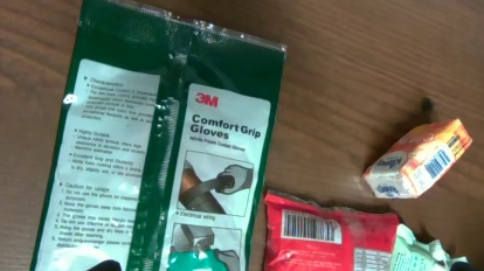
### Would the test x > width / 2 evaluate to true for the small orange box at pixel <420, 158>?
yes

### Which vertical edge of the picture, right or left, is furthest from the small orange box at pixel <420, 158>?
left

